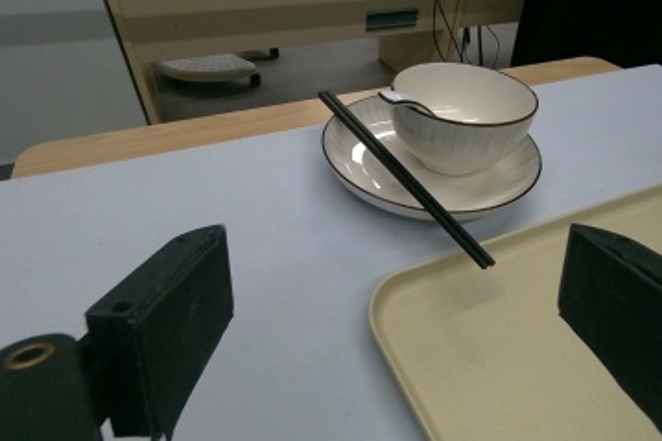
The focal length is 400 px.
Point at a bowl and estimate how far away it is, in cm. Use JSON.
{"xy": [482, 104], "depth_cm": 35.6}
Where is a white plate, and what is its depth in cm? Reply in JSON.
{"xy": [472, 194], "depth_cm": 32.4}
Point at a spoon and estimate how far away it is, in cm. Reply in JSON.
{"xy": [399, 98], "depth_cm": 26.8}
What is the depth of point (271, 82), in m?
1.85
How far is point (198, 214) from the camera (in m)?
0.31
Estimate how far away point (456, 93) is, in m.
0.36
